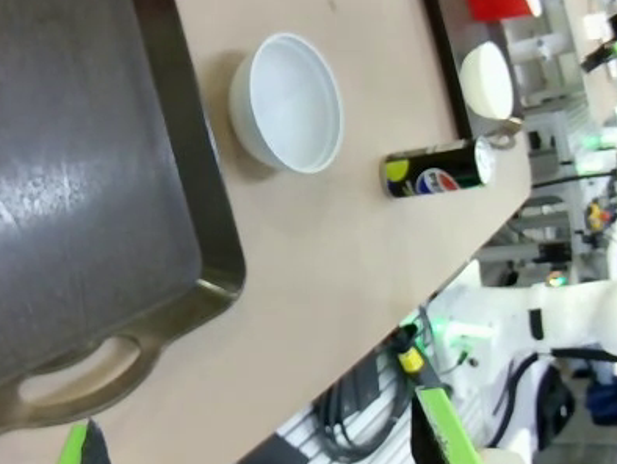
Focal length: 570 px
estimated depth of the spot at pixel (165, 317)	0.376 metres
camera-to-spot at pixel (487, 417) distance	1.215 metres
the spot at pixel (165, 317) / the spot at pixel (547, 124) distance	2.809 metres
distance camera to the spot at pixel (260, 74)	0.453 metres
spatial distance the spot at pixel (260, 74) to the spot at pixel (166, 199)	0.138 metres
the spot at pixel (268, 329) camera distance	0.460 metres
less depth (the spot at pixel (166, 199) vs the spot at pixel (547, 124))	the spot at pixel (166, 199)
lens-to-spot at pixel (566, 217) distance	2.957 metres
